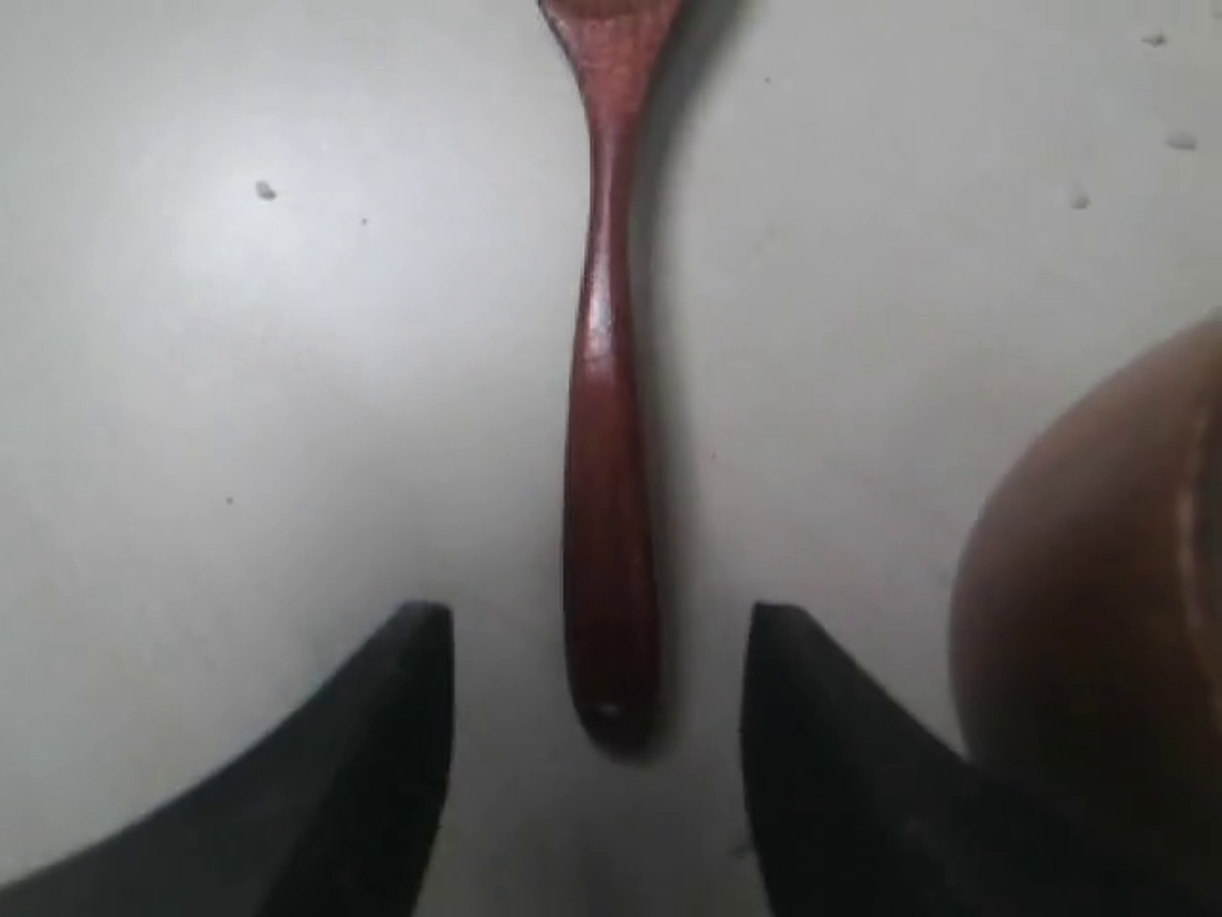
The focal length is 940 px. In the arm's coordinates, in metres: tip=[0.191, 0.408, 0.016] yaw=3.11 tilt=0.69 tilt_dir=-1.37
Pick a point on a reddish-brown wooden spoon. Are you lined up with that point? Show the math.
Reddish-brown wooden spoon: pixel (613, 39)
Going straight down, the gripper lands at: (622, 676)
Offset right in the image ≈ -0.004 m
Offset up in the image ≈ 0.112 m
Image right, in the arm's axes = (cos(yaw), sin(yaw)) = (cos(3.11), sin(3.11)) = (-1.000, 0.032)
Image up, in the arm's axes = (-sin(yaw), cos(yaw)) = (-0.032, -1.000)
Move = offset right × image right + offset up × image up = -0.004 × (-1.000, 0.032) + 0.112 × (-0.032, -1.000) = (0.000, -0.112) m
Goal = tip + move = (0.191, 0.408) + (0.000, -0.112) = (0.191, 0.296) m
Length of the move = √(0.000² + (-0.112)²) = 0.112 m
Lined up (within 0.02 m)? 0.112 ≥ 0.02, so no
